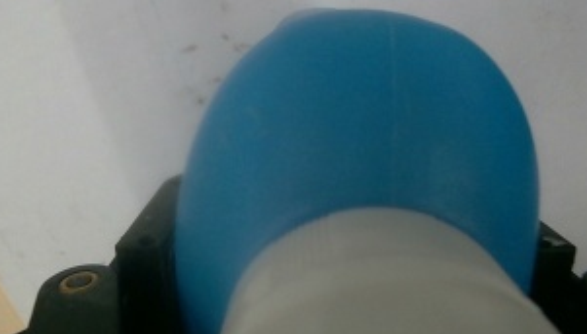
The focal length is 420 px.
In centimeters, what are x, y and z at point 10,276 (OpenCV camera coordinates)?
(-22.1, 8.5, 31.9)

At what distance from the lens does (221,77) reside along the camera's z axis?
0.258 meters

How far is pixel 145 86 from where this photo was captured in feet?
0.860

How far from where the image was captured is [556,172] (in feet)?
0.884

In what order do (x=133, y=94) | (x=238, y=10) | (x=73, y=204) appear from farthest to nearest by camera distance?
(x=73, y=204)
(x=133, y=94)
(x=238, y=10)

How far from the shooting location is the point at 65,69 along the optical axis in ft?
0.855

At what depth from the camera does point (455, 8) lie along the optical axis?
0.783 ft

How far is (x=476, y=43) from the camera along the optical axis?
0.245 m

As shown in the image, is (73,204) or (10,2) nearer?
(10,2)

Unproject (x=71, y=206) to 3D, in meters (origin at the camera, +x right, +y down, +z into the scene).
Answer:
(-0.159, 0.028, 0.294)

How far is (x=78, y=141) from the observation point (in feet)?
0.909

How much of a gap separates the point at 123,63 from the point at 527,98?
0.245 m

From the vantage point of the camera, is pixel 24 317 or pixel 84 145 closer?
pixel 84 145

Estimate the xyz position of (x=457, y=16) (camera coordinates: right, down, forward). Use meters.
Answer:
(0.092, -0.085, 0.240)

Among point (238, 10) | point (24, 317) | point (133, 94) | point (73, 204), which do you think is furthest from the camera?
point (24, 317)

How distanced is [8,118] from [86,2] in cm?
9.7

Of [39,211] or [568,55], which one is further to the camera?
[39,211]

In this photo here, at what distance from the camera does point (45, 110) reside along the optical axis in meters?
0.271

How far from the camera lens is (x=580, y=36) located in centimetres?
24.1

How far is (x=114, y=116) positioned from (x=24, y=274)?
0.156 meters

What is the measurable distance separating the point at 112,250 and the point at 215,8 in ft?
0.616

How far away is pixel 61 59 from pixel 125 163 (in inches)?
2.97

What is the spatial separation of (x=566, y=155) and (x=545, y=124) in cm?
2.6
